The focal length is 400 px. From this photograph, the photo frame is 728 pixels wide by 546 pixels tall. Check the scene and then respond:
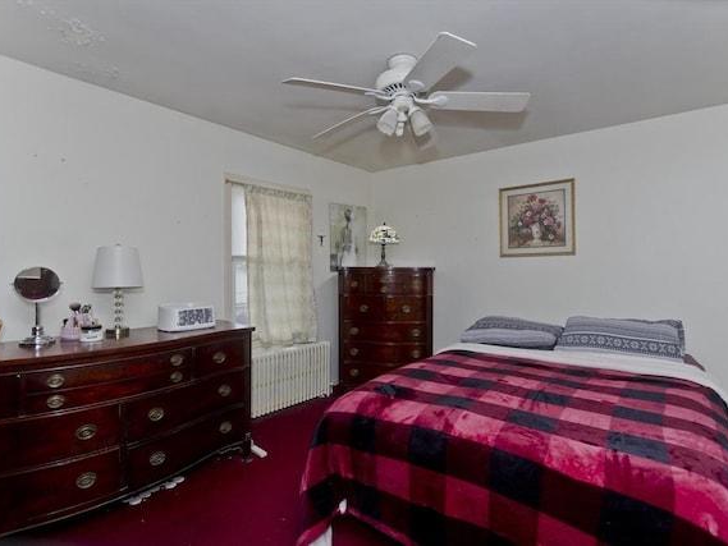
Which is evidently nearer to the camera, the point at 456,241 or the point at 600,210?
the point at 600,210

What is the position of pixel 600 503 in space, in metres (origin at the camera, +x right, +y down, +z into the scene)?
(0.76, 0.74, 1.27)

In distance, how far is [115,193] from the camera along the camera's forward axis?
265 cm

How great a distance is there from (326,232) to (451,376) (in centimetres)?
232

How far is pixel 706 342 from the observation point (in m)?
2.83

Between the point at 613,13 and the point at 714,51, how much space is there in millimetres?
801

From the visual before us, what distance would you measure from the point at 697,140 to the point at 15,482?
4.51 metres

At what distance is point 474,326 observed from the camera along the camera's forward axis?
11.3 ft

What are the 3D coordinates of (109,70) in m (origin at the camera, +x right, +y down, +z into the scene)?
(-1.46, -1.16, 2.35)

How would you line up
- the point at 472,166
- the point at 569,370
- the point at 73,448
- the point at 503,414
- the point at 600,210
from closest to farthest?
the point at 503,414, the point at 73,448, the point at 569,370, the point at 600,210, the point at 472,166

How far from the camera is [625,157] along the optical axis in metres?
3.12

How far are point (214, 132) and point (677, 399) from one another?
3.40 m

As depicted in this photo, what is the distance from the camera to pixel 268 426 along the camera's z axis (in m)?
3.26

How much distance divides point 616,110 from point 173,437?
3623 millimetres

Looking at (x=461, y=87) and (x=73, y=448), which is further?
(x=461, y=87)

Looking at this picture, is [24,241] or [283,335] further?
[283,335]

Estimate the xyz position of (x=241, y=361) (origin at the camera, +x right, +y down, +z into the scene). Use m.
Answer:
(-0.82, 0.59, 2.71)

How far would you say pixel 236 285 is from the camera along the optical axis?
135 inches

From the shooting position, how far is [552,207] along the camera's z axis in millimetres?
3474

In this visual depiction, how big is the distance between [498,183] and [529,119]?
2.61 ft

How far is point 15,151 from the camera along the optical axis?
226cm

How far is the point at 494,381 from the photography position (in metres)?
2.11

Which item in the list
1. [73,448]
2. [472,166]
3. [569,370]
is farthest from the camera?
[472,166]
